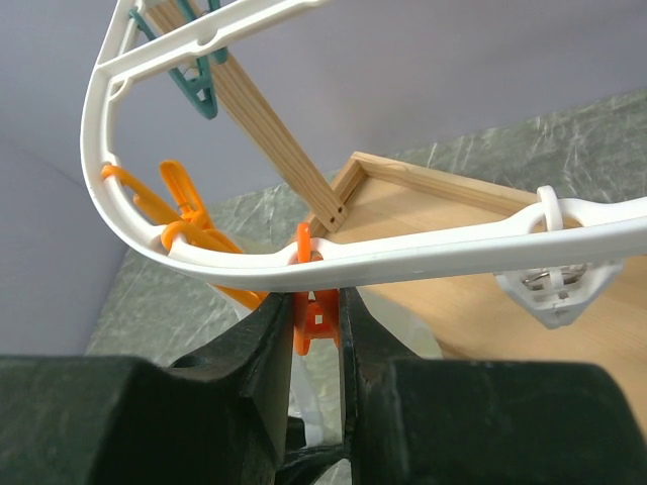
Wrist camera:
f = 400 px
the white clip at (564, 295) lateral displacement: right: 7 cm
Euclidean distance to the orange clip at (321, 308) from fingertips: 4 cm
